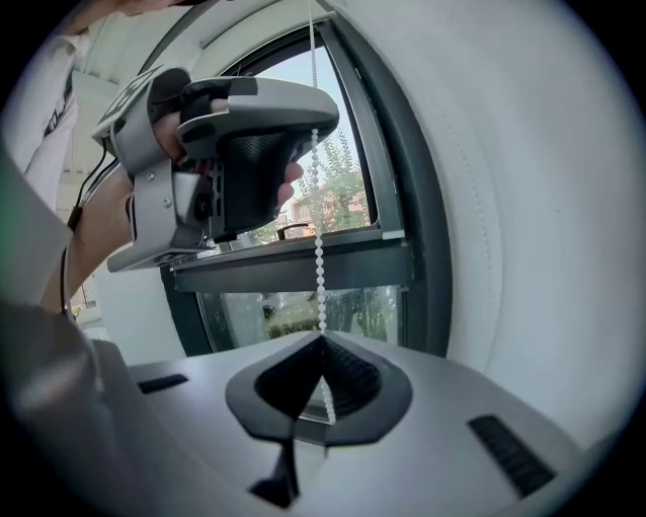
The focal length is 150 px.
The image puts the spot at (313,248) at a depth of twenty-five centimetres.
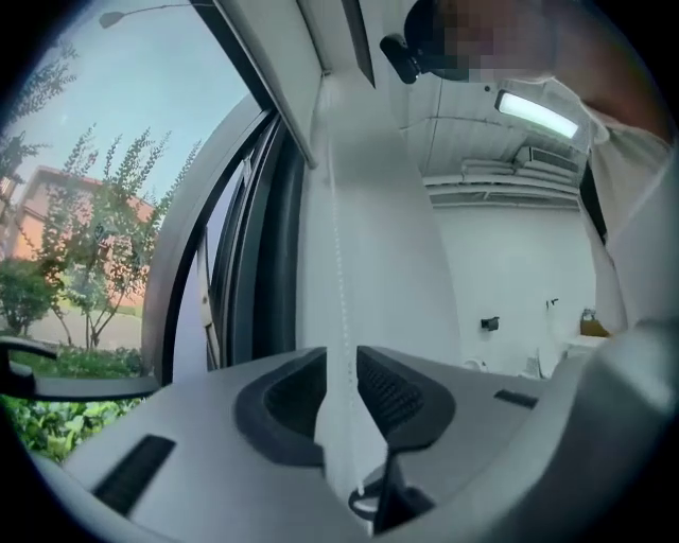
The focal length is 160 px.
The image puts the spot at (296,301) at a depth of twenty-four centimetres.
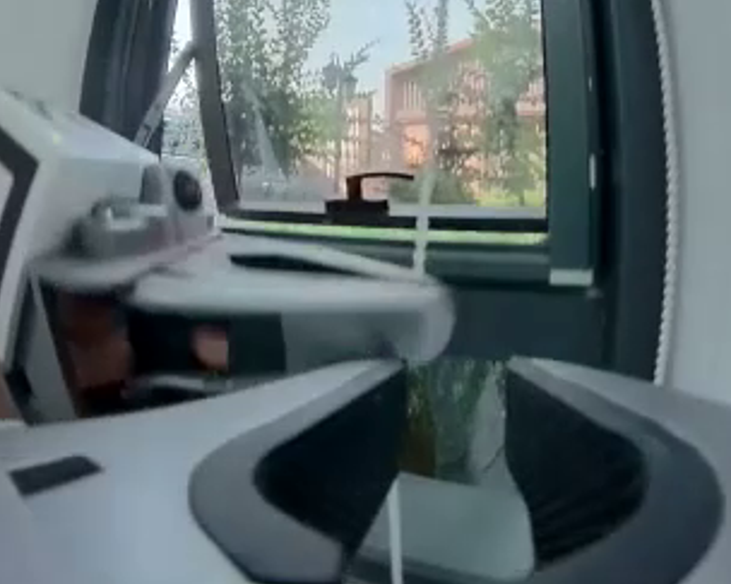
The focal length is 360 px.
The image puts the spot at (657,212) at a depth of seventeen centimetres.
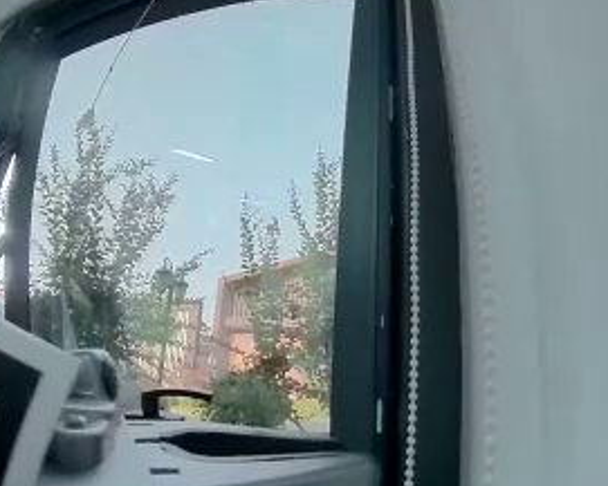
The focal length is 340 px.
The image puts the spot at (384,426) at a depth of twenty centimetres.
